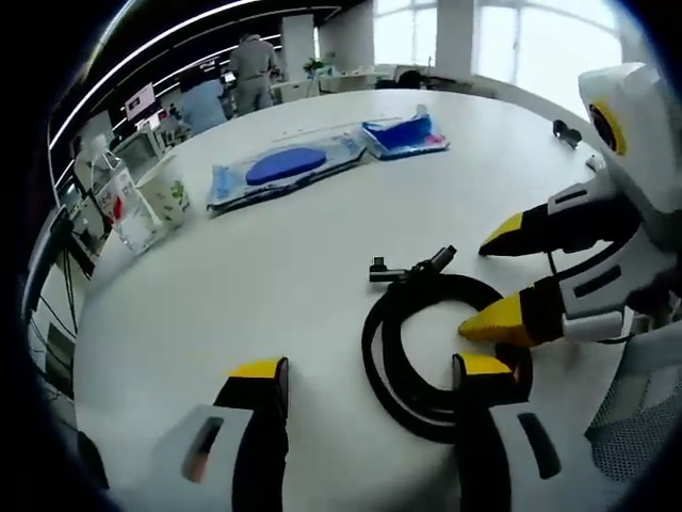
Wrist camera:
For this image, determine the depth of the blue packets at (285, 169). around 10.1 in
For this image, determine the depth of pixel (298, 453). around 3.4 in
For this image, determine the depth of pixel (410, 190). around 9.2 in
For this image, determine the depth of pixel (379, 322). around 5.3 in
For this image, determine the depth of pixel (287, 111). around 23.4 in
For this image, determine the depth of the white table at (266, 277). around 6.5 in
